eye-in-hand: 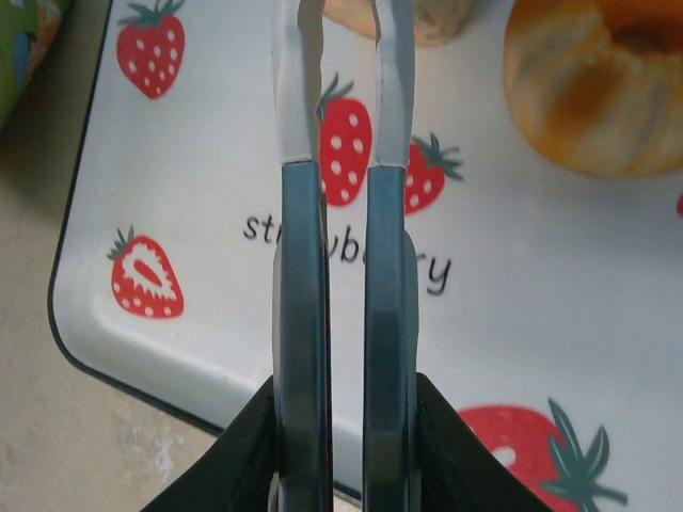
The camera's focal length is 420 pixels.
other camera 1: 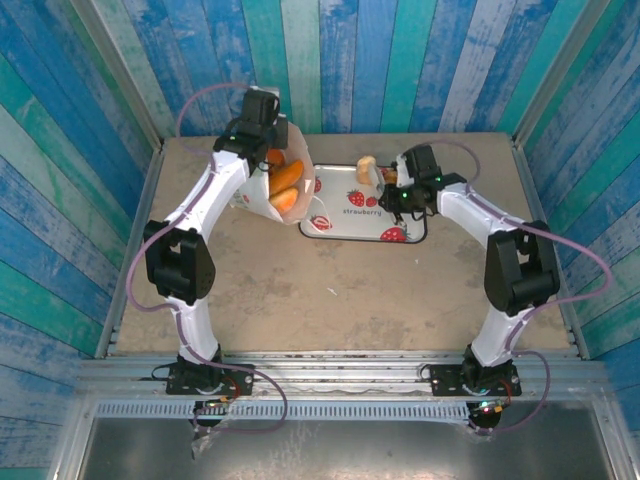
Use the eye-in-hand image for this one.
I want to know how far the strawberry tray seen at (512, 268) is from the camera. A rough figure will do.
17 cm
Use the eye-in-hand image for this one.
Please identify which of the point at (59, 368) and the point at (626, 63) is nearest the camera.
the point at (626, 63)
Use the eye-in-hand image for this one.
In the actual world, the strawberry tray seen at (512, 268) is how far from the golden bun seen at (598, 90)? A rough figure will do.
7 cm
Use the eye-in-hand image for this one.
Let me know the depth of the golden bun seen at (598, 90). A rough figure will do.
12 cm
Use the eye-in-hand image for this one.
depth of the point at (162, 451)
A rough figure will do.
24 cm
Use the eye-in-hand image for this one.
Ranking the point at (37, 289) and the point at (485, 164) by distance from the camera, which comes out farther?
the point at (37, 289)
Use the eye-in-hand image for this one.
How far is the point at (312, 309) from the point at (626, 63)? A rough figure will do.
12 cm
